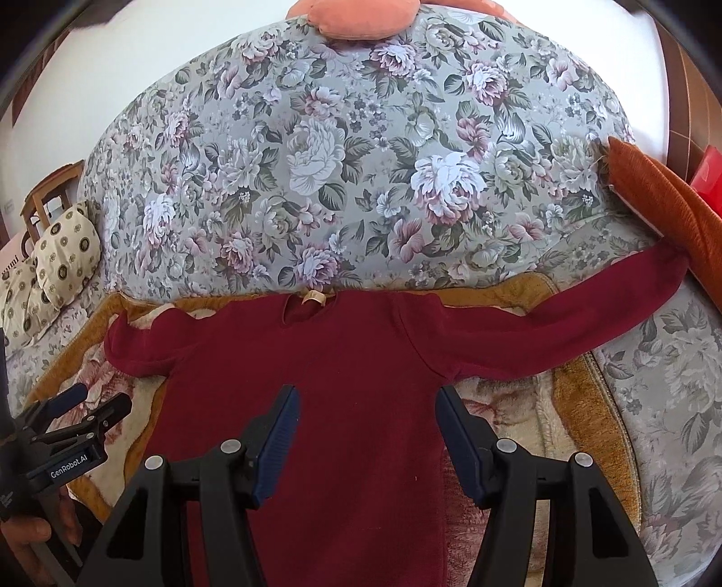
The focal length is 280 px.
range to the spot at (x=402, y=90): 0.337 meters
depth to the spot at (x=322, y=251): 0.449 meters
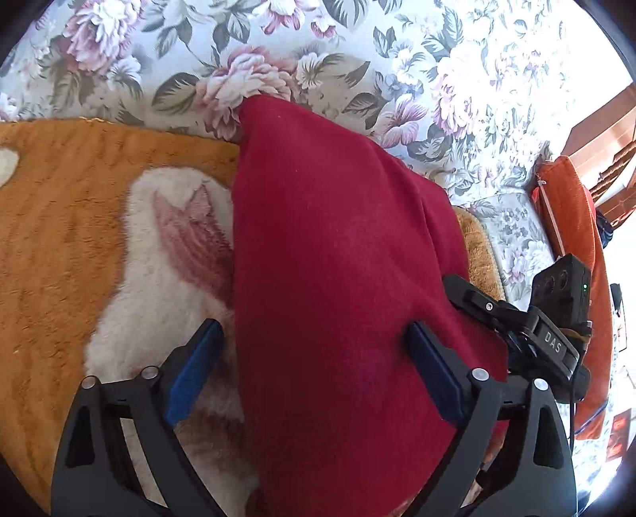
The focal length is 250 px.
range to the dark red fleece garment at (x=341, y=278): 0.100 meters
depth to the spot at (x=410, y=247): 0.130 meters
